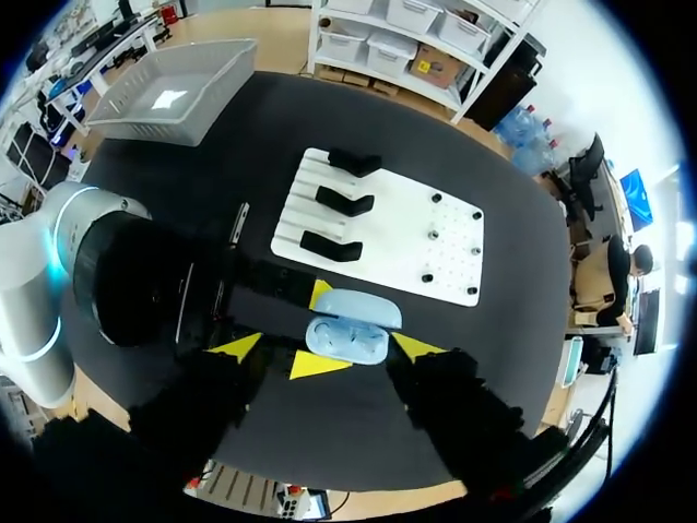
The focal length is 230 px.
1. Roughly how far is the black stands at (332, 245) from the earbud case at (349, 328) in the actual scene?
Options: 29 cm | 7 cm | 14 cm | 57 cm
14 cm
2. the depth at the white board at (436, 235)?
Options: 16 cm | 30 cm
30 cm
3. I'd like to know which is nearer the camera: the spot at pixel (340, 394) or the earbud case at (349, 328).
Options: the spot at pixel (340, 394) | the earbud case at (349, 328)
the earbud case at (349, 328)
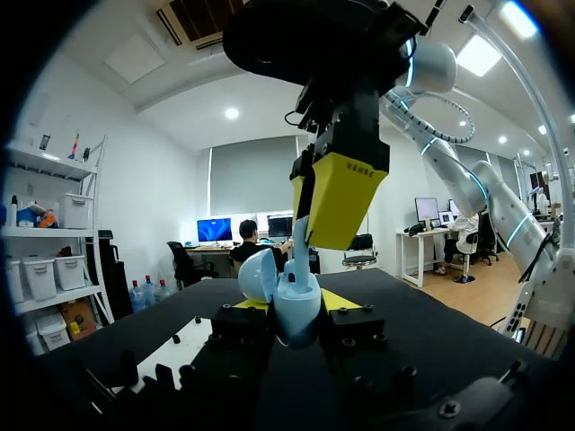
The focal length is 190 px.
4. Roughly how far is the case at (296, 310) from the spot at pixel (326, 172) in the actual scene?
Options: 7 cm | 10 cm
7 cm
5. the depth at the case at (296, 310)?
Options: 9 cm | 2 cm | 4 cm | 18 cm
9 cm
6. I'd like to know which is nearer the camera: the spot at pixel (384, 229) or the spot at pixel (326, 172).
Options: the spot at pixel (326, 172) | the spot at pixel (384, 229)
the spot at pixel (326, 172)
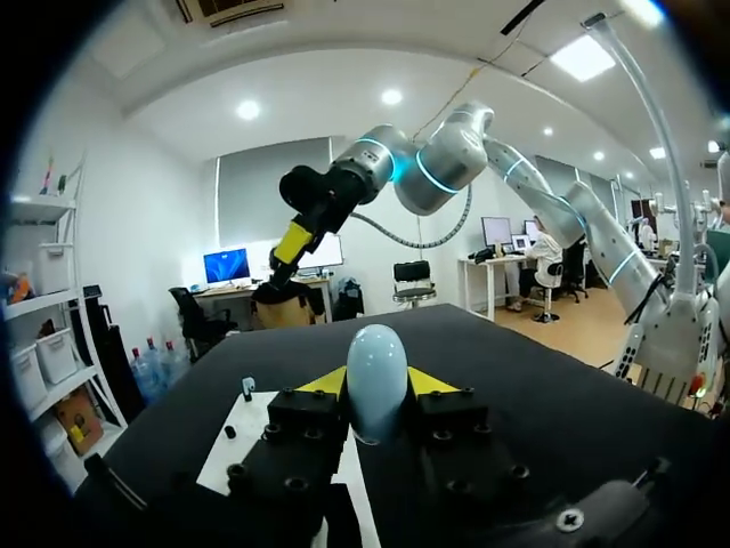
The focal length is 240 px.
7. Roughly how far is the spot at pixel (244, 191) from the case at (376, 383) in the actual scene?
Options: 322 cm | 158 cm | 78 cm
322 cm
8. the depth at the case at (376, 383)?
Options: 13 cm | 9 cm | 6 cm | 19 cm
9 cm
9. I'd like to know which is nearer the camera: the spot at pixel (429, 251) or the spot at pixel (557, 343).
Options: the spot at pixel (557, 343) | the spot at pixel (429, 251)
the spot at pixel (557, 343)
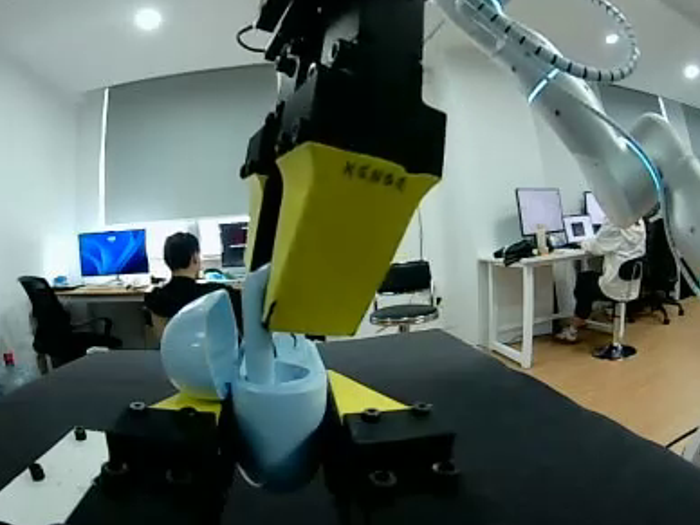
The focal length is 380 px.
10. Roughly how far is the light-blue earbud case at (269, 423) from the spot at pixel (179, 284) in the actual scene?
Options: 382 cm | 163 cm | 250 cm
163 cm
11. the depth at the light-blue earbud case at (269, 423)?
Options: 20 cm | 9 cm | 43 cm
9 cm
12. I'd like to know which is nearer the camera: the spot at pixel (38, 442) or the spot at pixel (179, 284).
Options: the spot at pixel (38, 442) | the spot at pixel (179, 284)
the spot at pixel (38, 442)
